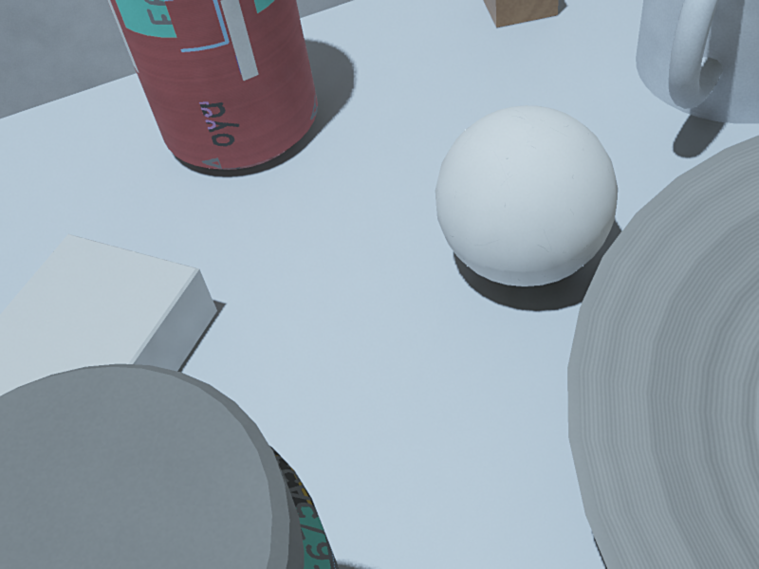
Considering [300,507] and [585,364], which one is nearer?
[300,507]

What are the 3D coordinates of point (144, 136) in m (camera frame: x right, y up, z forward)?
(-0.099, 0.062, 0.359)

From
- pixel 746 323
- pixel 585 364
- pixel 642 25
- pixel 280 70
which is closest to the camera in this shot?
pixel 585 364

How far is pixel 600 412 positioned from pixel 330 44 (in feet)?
0.751

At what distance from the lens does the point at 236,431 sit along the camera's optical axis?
0.409ft

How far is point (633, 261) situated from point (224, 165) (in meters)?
0.159

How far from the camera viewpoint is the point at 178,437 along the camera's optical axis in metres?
0.125

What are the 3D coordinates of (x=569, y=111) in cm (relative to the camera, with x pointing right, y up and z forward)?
(7.5, 6.9, 33.8)

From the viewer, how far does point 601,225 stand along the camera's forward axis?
0.829 ft

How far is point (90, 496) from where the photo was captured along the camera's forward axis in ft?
0.396

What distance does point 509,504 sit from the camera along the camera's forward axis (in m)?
0.235

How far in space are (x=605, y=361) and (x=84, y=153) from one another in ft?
0.766

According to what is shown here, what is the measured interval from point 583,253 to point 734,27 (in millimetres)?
108

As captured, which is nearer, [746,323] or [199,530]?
[199,530]

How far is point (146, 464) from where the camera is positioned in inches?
4.84

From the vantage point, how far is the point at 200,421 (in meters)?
0.127

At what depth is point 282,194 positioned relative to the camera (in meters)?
0.326
